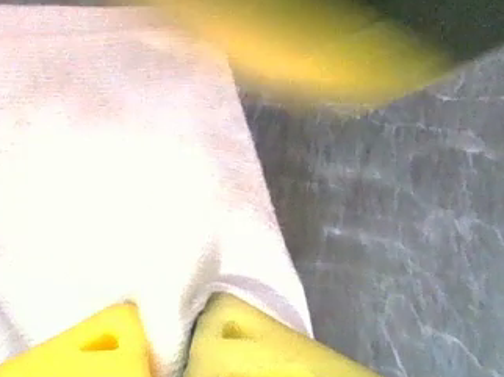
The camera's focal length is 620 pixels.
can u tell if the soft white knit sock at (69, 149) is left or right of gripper left
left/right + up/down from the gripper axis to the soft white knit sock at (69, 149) left: 1.7 cm and up: 2.5 cm
